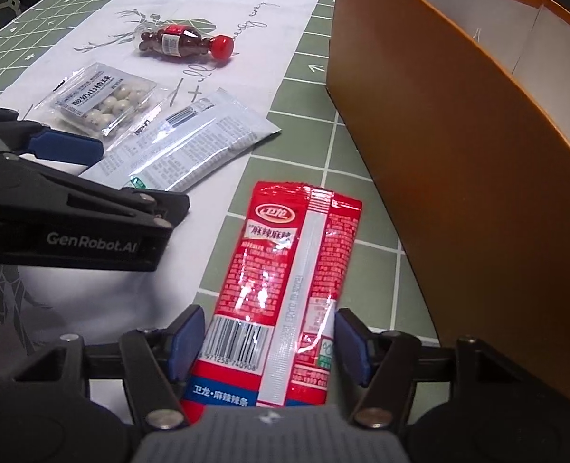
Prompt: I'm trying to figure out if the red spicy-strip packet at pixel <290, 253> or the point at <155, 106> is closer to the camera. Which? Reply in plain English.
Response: I'd say the red spicy-strip packet at pixel <290, 253>.

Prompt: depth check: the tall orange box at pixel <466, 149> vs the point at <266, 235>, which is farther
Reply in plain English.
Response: The point at <266, 235> lies farther out.

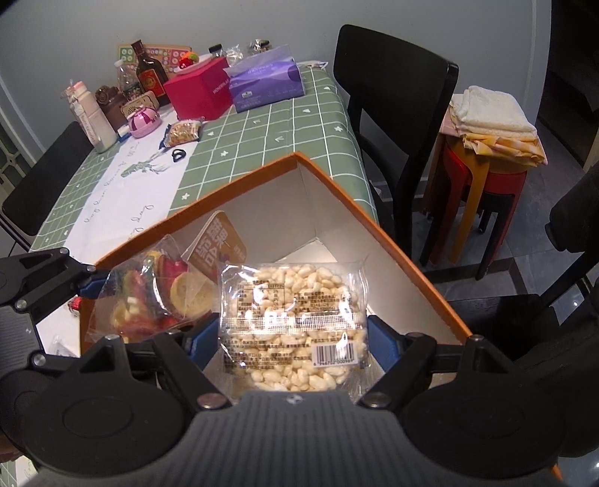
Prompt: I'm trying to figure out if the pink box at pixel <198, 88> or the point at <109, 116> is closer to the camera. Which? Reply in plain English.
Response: I'd say the pink box at pixel <198, 88>.

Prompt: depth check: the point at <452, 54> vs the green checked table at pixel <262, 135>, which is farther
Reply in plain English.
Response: The point at <452, 54> lies farther out.

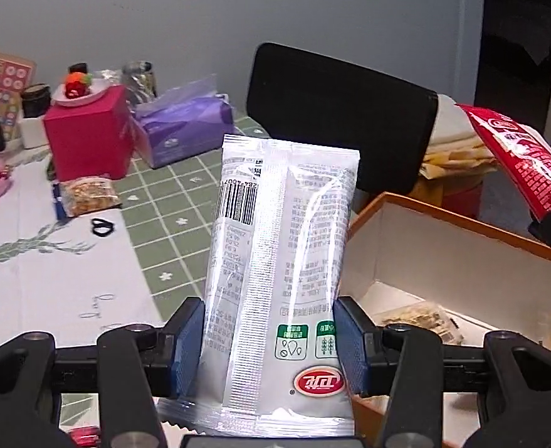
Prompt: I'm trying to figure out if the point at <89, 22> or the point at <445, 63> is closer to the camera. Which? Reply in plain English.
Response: I'd say the point at <89, 22>.

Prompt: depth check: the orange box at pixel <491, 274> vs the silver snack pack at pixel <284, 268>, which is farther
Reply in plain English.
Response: The orange box lies farther out.

